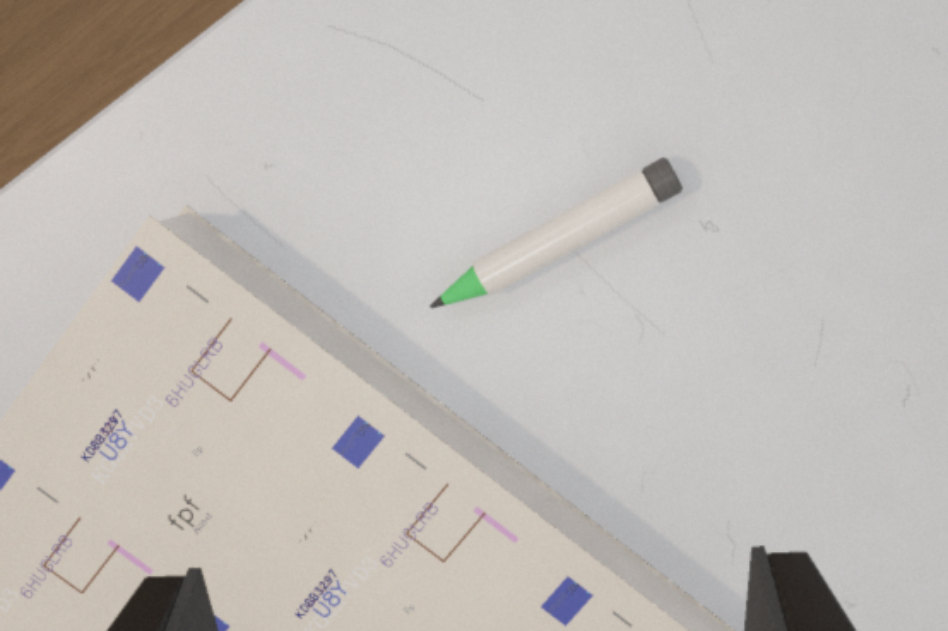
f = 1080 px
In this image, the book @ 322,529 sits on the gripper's left.
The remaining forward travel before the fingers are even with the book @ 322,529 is 16 cm.
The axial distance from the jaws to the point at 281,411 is 17 cm.
